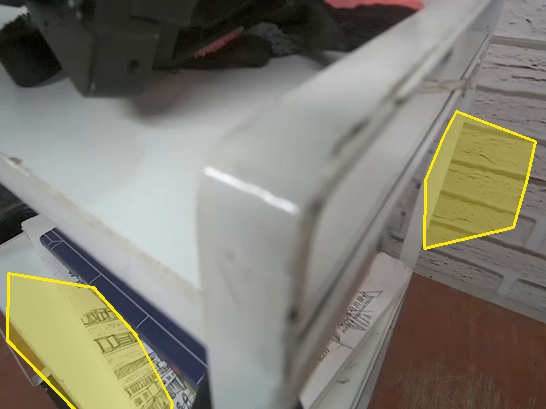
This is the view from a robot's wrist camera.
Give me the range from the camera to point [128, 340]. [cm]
23 centimeters
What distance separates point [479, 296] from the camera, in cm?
54 centimeters
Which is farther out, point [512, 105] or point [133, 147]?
point [512, 105]
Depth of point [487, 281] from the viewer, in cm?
52 centimeters
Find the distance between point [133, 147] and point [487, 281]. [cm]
56 centimeters
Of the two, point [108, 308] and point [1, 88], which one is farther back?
point [108, 308]
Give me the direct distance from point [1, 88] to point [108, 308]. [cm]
17 centimeters
